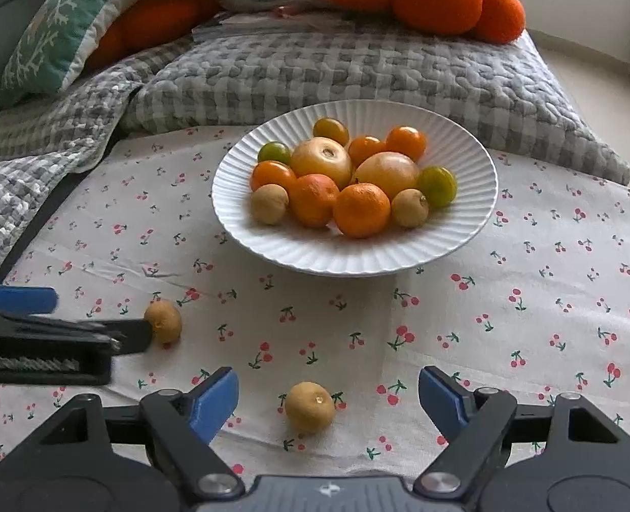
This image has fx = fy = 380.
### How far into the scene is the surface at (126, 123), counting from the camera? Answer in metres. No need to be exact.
About 0.44 metres.

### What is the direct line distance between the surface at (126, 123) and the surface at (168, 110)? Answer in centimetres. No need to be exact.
approx 8 centimetres

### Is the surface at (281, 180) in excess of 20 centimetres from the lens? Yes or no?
Yes

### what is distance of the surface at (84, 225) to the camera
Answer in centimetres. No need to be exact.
Approximately 34 centimetres.

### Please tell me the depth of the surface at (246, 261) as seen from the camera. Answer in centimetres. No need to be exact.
Roughly 28 centimetres.

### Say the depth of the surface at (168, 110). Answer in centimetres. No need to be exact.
Close to 42 centimetres.

